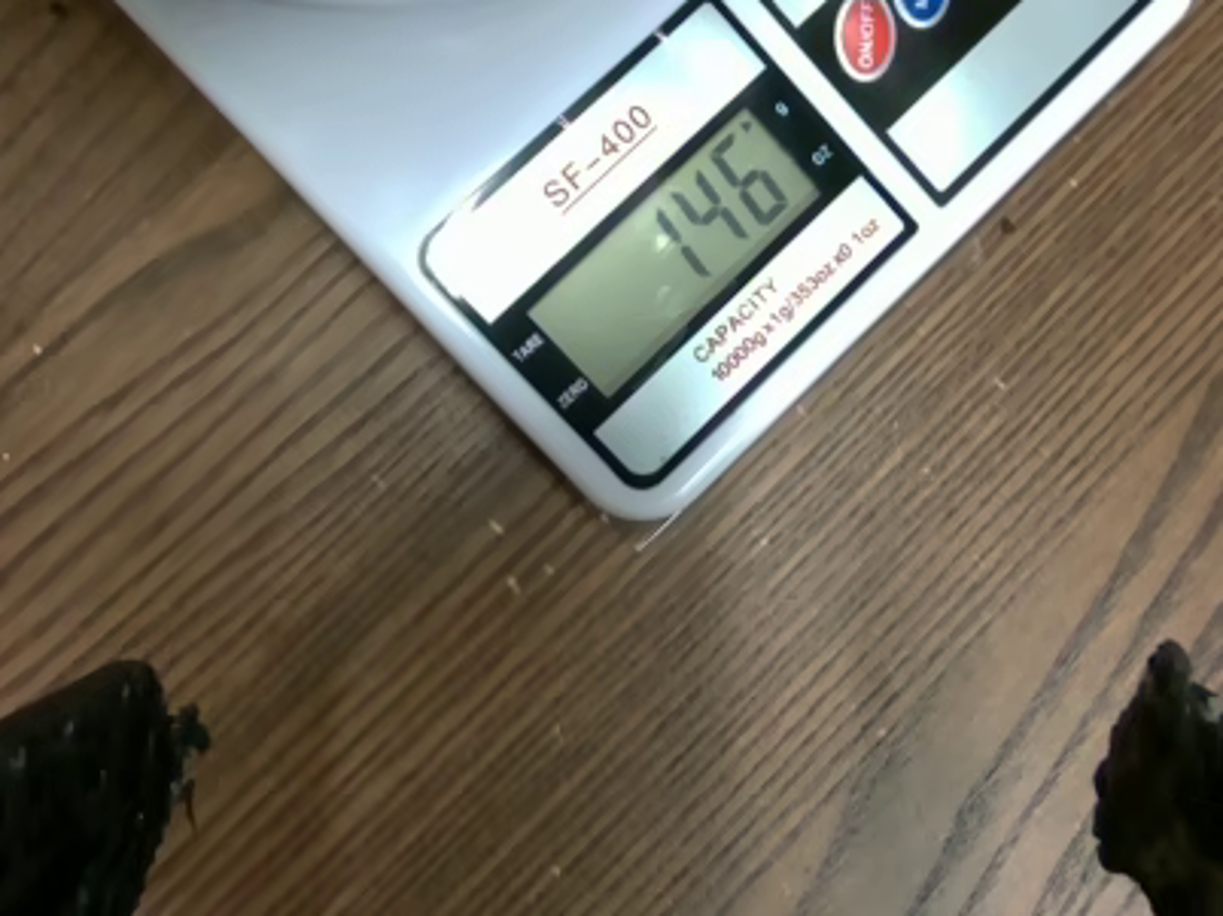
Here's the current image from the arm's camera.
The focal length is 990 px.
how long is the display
Approximately 5.1 centimeters.
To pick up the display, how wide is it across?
Approximately 2.0 centimeters.
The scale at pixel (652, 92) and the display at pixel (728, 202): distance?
Approximately 2.2 centimeters.
